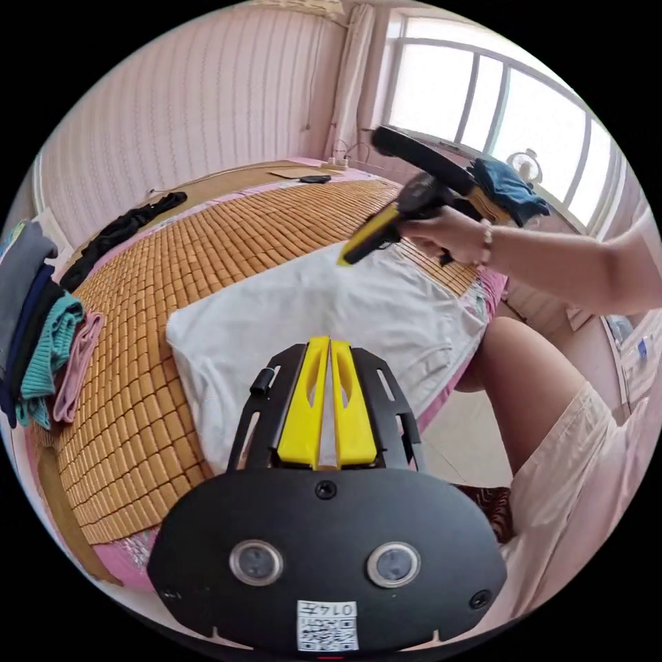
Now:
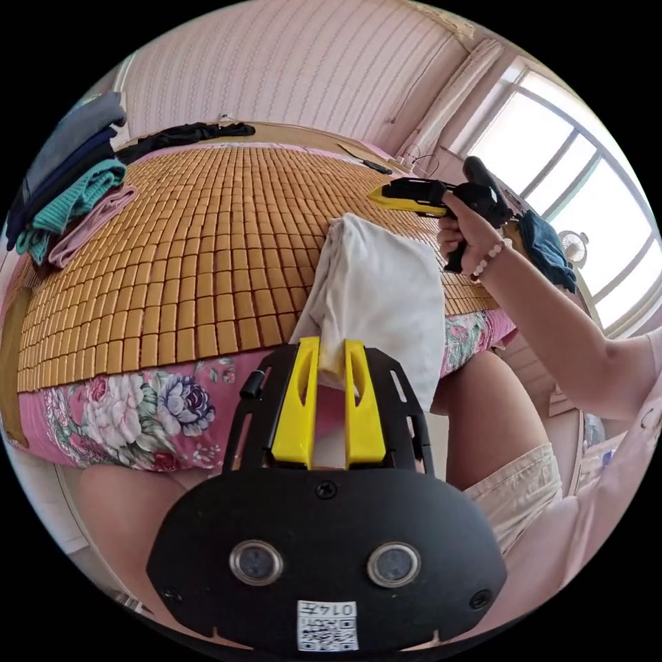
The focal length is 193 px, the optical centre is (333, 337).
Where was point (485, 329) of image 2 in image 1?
[487, 296]
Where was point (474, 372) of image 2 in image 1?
[495, 344]
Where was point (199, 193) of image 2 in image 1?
[162, 293]
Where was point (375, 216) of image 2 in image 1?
[337, 236]
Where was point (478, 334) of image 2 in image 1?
[483, 305]
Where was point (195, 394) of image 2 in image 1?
hidden
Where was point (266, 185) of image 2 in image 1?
[222, 253]
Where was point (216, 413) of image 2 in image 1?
hidden
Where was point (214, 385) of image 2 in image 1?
hidden
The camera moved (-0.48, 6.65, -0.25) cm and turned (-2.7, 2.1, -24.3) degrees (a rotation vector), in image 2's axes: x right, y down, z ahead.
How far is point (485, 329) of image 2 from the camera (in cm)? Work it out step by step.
In image 1: (487, 296)
Lens distortion: too large to triangulate
Depth by eye: about 42.4 cm
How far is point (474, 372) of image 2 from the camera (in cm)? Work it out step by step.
In image 1: (495, 344)
Lens distortion: too large to triangulate
Depth by eye: about 35.4 cm
